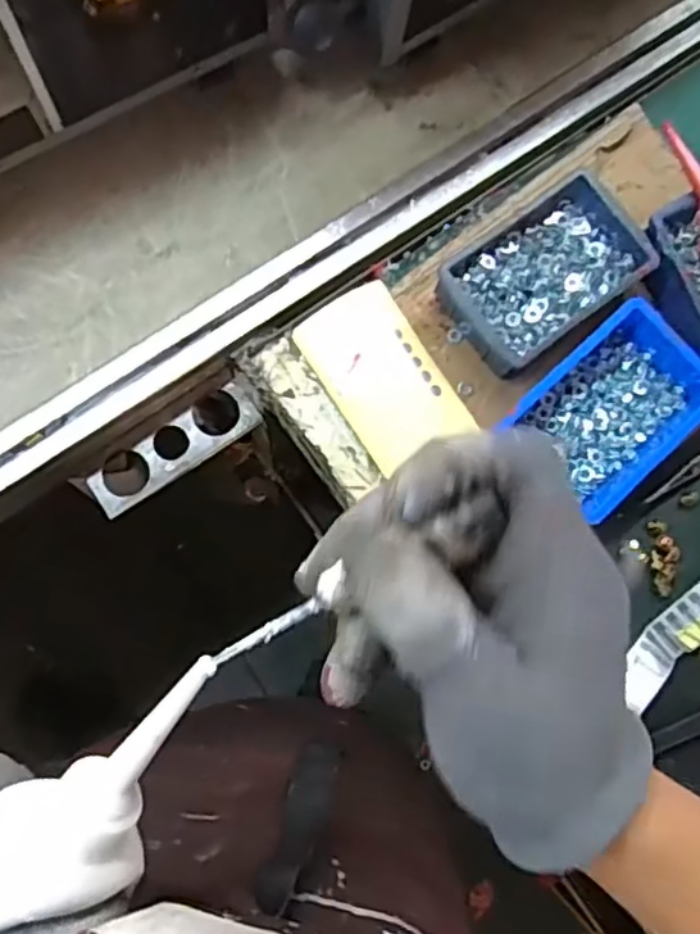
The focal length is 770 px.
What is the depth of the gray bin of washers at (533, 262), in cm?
57.7
